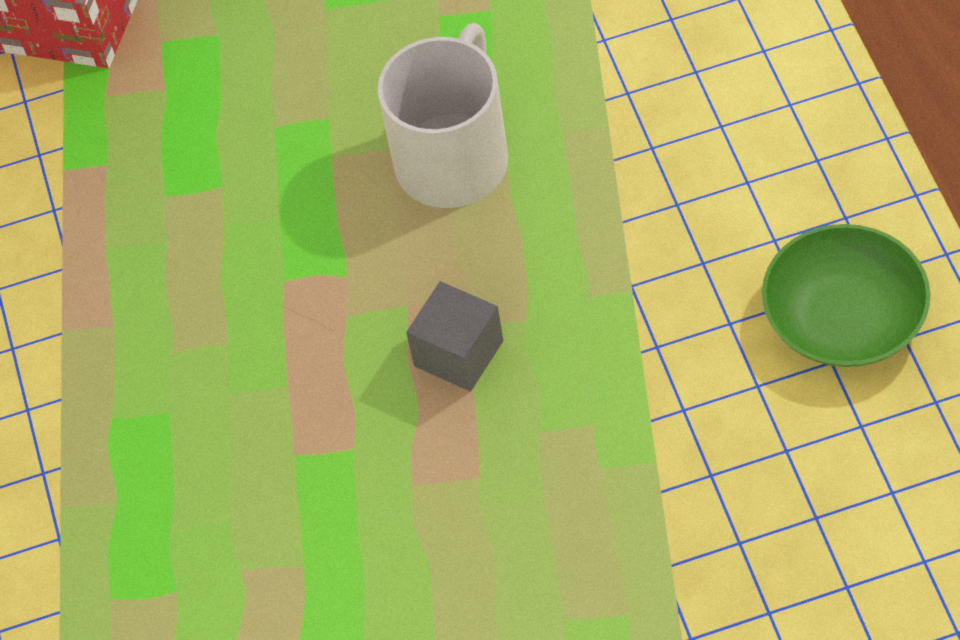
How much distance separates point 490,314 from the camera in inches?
63.34

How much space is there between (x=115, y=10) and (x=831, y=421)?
0.616 m

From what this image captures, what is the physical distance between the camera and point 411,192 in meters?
1.714

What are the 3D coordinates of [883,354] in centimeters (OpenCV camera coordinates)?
(26.3, 2.2, 158.5)

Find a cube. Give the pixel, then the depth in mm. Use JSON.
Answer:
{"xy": [455, 336], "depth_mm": 1602}

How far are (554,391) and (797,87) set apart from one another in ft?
0.987

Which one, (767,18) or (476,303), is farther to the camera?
(767,18)

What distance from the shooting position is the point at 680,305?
5.420ft

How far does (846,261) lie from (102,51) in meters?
0.567

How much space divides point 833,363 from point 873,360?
0.026m

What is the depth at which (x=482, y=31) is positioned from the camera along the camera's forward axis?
1.714 m

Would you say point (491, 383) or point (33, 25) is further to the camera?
point (33, 25)

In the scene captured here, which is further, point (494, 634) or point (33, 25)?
point (33, 25)

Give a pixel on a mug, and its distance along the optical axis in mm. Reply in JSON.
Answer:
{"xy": [441, 100], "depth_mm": 1736}

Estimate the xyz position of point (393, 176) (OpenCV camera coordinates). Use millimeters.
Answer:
(-62, -102, 1731)

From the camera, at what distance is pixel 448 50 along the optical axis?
1.687m

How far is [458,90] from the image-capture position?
172.5 centimetres

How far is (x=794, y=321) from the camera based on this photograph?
5.346 feet

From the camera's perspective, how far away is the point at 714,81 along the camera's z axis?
68.87 inches
